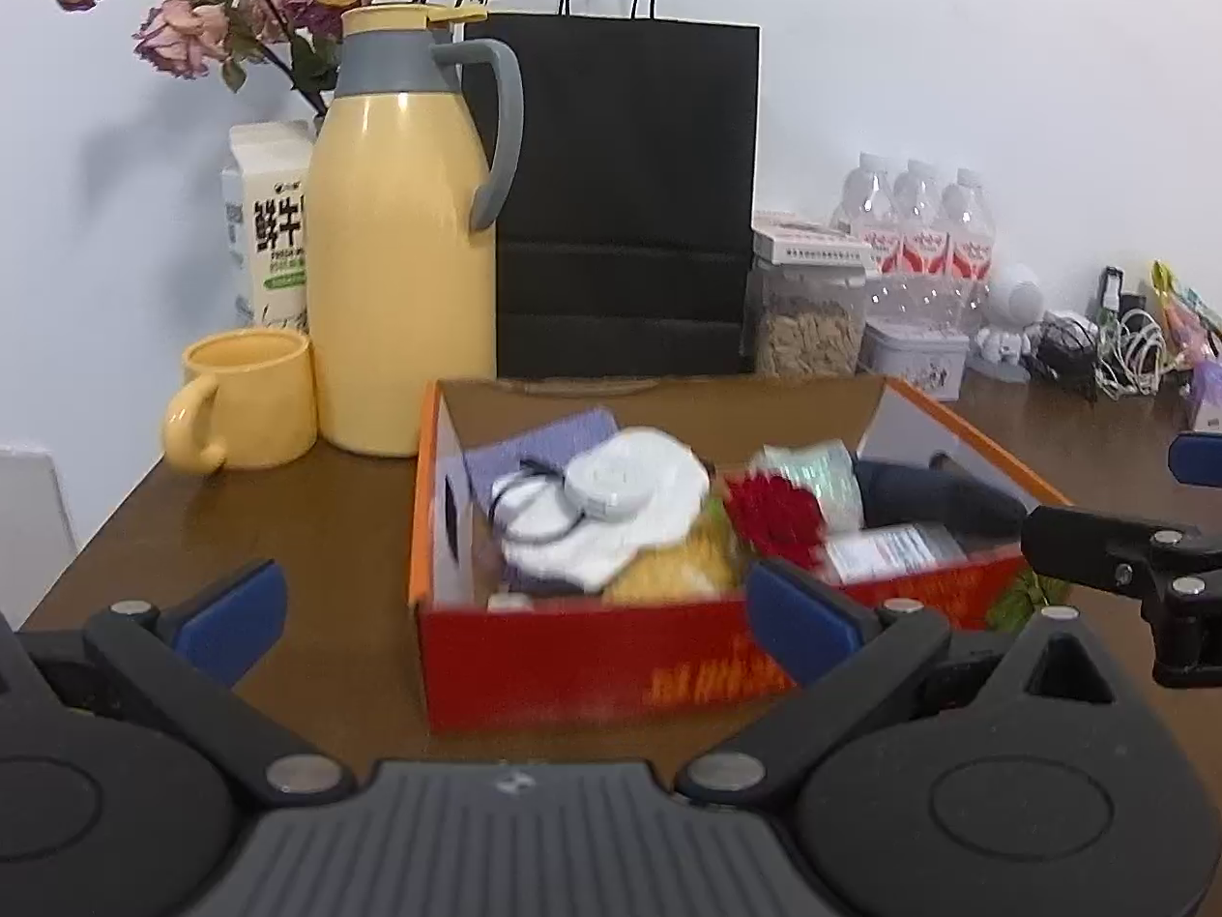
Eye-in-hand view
Horizontal position check: is the cardboard box at (551, 662) right or left of the yellow mug in the image?
Answer: right
Is the yellow thermos jug more than 10 inches in width?
Answer: no
Which way, closer to the camera or farther from it, must the yellow thermos jug be carried to arrive at the cardboard box at (551, 662)?
Answer: closer
Tell me whether the yellow thermos jug needs to go down or up in the image to reach the yellow mug.
Answer: down
which direction in depth does the yellow mug travel to get to the cardboard box at (551, 662): farther from the camera or closer to it?
Answer: closer
In the displayed image, does the cardboard box at (551, 662) lie down or up relative to the yellow mug?
Answer: down
